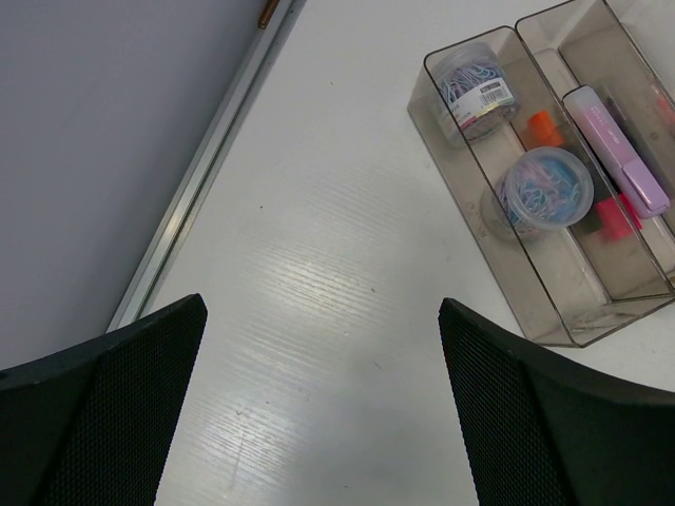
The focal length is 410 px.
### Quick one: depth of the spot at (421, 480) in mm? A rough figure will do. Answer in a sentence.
The z-distance from the camera to the spot at (421, 480) is 293 millimetres.

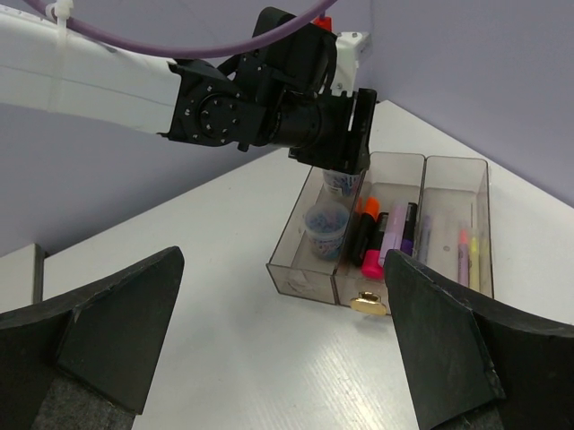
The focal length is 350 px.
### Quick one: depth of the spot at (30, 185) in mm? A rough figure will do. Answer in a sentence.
The z-distance from the camera to the spot at (30, 185) is 543 millimetres.

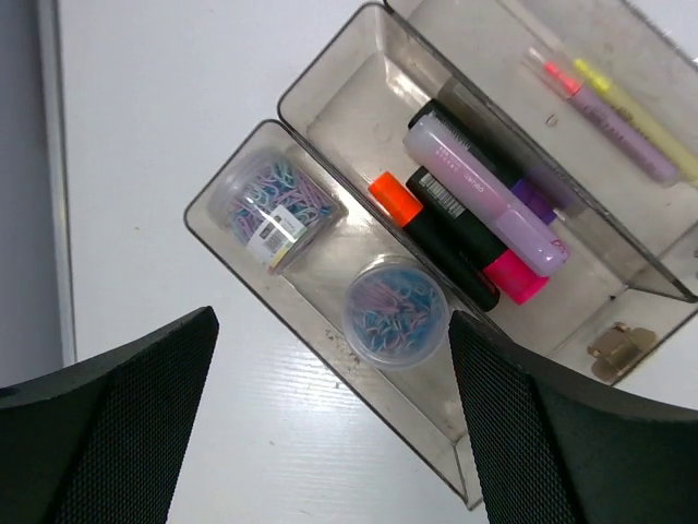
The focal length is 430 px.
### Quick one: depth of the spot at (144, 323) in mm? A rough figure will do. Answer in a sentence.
The z-distance from the camera to the spot at (144, 323) is 311 millimetres.

